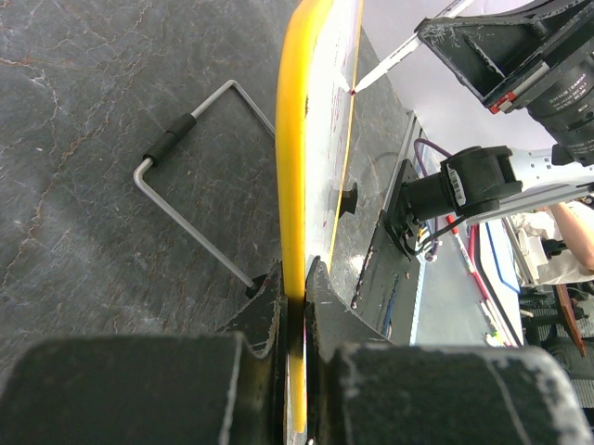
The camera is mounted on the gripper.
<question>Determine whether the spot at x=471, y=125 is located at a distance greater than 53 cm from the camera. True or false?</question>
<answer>True</answer>
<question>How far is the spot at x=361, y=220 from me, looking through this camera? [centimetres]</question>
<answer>The estimated depth of the spot at x=361, y=220 from the camera is 43.6 cm.</answer>
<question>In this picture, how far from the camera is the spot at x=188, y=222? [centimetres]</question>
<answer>The depth of the spot at x=188, y=222 is 23.7 cm.</answer>
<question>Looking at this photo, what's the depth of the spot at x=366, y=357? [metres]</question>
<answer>The camera sees the spot at x=366, y=357 at a depth of 0.033 m.</answer>
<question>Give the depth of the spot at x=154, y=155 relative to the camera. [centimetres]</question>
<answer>The spot at x=154, y=155 is at a depth of 22.4 cm.</answer>
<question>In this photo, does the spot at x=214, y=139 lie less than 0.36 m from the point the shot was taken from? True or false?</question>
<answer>True</answer>
